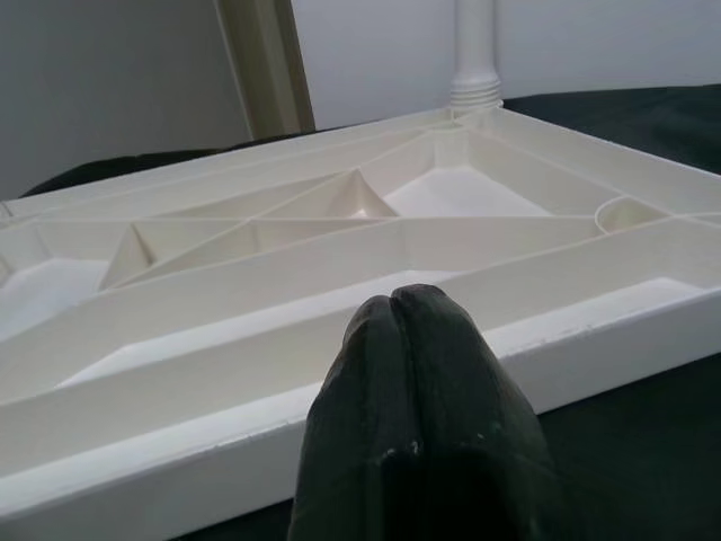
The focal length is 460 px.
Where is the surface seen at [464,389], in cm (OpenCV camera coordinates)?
(1.4, 1.7, 6.2)

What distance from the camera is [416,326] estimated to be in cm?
7.5

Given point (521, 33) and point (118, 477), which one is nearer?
point (118, 477)

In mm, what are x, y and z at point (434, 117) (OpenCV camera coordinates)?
(64, -128, 397)

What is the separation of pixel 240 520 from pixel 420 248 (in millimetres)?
138

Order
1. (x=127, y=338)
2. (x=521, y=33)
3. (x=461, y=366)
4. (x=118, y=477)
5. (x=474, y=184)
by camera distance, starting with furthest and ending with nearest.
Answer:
(x=521, y=33) > (x=474, y=184) > (x=127, y=338) > (x=118, y=477) > (x=461, y=366)

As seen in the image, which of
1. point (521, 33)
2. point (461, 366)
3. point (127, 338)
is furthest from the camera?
point (521, 33)

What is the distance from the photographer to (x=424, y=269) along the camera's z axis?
22.8cm

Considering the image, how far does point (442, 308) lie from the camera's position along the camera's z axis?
0.266 feet

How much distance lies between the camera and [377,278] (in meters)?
0.228

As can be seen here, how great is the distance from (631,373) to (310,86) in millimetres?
525

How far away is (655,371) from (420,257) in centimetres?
10.7

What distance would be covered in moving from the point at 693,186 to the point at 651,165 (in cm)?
2.4

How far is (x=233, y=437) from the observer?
0.126 metres

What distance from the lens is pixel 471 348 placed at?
0.069 m

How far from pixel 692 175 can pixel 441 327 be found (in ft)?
0.643

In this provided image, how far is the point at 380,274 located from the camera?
22.8 cm

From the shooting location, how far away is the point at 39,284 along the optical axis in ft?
0.986

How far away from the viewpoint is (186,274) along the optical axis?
20.9cm

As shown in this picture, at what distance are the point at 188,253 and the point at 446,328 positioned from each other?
18.9 cm

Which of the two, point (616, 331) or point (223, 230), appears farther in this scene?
point (223, 230)

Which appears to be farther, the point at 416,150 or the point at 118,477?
the point at 416,150

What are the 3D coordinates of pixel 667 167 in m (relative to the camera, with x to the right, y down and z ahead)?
(0.145, -0.046, 0.215)
